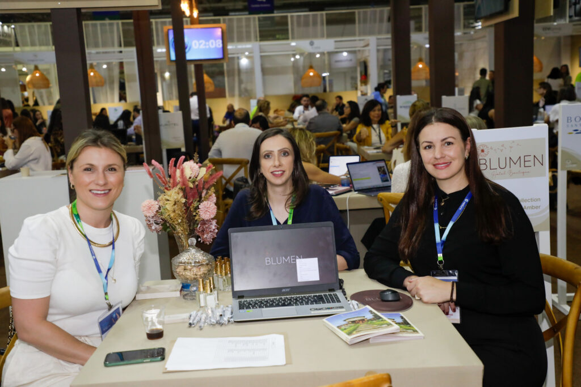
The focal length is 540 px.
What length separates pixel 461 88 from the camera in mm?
12750

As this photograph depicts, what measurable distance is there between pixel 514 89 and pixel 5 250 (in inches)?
173

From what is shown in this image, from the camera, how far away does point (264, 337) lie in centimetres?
168

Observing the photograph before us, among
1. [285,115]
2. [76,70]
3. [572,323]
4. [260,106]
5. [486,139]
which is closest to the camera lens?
[572,323]

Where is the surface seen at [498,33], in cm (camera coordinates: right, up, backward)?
(189, 145, -489)

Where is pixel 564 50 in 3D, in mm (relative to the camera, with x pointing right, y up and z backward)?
(8563, 4463, -16828)

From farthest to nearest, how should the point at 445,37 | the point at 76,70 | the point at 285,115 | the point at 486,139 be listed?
the point at 285,115
the point at 445,37
the point at 76,70
the point at 486,139

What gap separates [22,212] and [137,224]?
2012 mm

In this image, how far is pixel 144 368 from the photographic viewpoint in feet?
5.01

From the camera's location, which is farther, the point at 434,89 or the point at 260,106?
the point at 260,106

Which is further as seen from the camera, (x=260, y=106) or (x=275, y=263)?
(x=260, y=106)

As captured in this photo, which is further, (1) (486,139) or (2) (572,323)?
(1) (486,139)

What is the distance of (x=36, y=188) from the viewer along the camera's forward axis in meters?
3.78

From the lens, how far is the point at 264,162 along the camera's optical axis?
263 centimetres

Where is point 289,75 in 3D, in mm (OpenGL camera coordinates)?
(-27, 3749, -17125)

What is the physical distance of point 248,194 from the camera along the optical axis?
8.85ft

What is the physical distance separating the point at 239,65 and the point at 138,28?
942 cm

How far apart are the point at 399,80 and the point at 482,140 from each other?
7335 mm

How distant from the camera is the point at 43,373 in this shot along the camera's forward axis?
1860 mm

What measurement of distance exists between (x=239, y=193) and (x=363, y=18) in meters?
14.6

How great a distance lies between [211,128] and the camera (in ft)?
42.6

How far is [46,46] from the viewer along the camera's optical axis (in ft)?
48.6

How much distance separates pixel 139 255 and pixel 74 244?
0.97 feet
